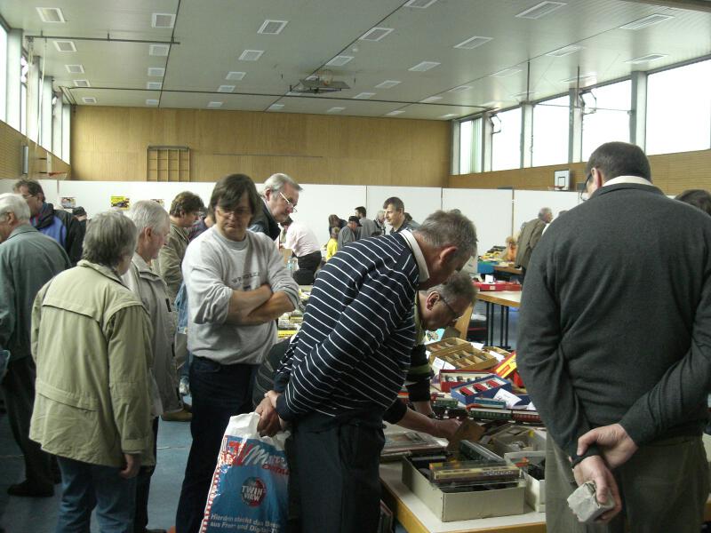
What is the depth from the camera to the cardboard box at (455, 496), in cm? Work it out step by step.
Opposite edges: (402, 482), (525, 509)
Real size across the view ≈ 39.8 cm
Size in the image = √((525 − 402)² + (509 − 482)²) = 126 px
Focal length ≈ 780 px
Depth = focal length × real size / size in the image = 780 × 39.8 / 126 = 246.4 cm
